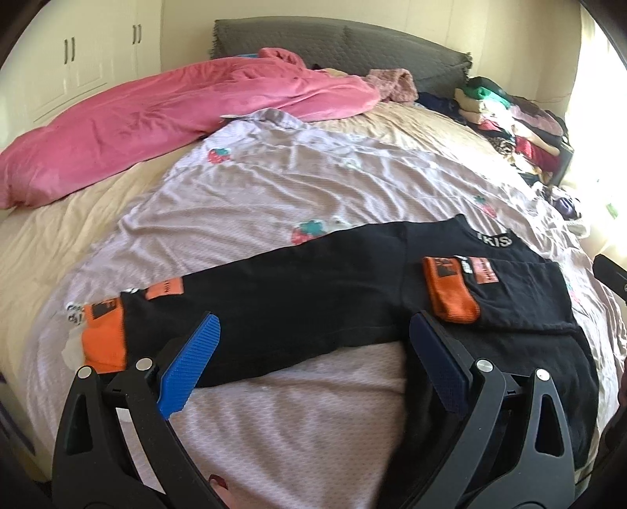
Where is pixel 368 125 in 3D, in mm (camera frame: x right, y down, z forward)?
(200, -449, 772)

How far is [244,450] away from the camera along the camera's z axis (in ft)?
0.410

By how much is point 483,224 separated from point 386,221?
225mm

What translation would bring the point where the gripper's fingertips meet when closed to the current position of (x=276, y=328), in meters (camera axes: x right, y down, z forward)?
(-0.031, 0.033, 0.066)

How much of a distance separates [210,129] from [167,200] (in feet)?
1.080

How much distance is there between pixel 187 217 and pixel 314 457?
315 millimetres

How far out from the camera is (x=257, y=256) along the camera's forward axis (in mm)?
265

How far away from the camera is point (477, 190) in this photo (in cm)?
44.8

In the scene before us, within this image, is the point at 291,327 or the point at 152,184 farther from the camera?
the point at 152,184

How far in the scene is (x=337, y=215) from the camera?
32.3 centimetres

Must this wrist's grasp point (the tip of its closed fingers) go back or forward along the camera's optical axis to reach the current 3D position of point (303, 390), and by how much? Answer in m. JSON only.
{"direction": "forward", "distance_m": 0.035}

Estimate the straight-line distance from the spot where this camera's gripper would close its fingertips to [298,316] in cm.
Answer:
8.3

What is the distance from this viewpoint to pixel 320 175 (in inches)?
15.66

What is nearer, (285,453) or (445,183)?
(285,453)

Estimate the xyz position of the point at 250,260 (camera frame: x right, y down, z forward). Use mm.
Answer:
(-69, 12, 261)

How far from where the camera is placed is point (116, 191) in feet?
1.207

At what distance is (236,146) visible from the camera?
50.2 centimetres

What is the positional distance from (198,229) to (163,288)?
9.6 cm

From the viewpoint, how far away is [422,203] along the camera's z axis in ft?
1.250

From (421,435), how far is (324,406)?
8.1cm

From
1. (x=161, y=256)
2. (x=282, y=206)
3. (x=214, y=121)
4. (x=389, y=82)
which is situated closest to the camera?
(x=161, y=256)

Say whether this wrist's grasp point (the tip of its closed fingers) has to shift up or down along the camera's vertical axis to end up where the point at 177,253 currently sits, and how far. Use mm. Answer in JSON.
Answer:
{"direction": "up", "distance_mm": 31}

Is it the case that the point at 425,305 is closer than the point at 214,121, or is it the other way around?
the point at 425,305

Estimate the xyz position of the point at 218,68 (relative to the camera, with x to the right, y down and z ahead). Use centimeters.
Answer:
(-39.3, -75.9, 74.2)

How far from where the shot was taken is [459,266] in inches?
10.44

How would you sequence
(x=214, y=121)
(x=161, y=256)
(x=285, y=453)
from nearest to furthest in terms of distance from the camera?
(x=285, y=453) < (x=161, y=256) < (x=214, y=121)

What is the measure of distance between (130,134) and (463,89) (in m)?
2.171
